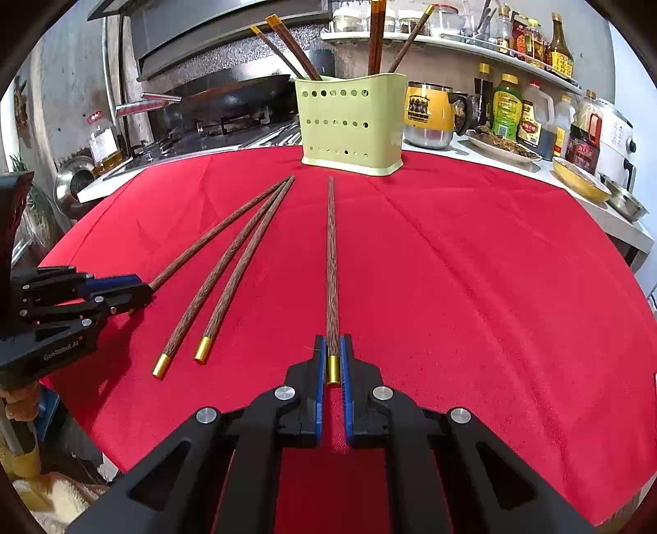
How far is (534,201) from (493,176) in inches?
3.23

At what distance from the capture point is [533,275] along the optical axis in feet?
0.533

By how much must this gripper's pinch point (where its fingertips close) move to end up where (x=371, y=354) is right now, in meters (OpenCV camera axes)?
(0.020, 0.002, 0.000)

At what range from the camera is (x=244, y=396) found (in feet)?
0.374

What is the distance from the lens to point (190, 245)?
211mm

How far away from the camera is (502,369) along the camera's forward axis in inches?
4.45

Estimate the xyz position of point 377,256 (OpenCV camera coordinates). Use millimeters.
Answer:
(35, -19, 185)

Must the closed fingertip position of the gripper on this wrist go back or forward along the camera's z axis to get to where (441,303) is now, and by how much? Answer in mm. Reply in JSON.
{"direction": "forward", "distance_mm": 21}

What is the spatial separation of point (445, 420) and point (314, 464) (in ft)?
0.212

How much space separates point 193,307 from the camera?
15.2cm

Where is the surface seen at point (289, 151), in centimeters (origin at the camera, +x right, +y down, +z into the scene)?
(-7.4, -22.7, 39.9)

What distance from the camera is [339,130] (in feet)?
0.921

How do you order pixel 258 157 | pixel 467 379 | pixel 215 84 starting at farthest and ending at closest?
pixel 215 84 > pixel 258 157 > pixel 467 379

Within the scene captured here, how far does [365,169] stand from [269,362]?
0.867 ft

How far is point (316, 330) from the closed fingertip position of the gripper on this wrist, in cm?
1.8

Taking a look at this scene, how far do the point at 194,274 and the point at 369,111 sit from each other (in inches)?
9.97

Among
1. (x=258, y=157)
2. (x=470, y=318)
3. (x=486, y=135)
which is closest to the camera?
(x=470, y=318)

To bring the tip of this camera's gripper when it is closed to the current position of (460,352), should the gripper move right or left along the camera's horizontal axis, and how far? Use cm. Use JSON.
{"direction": "right", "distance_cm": 7.1}

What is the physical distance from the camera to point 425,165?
32.8cm

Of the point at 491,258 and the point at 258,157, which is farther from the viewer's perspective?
the point at 258,157

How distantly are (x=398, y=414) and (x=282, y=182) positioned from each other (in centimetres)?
28.8

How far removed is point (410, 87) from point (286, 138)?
0.929 feet

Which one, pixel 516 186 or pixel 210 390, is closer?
pixel 210 390

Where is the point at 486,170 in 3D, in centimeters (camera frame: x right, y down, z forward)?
(25.6, -18.2, 33.0)

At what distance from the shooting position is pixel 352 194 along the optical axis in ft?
0.851

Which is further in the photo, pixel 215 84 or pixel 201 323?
pixel 215 84

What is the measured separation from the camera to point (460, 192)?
264 mm
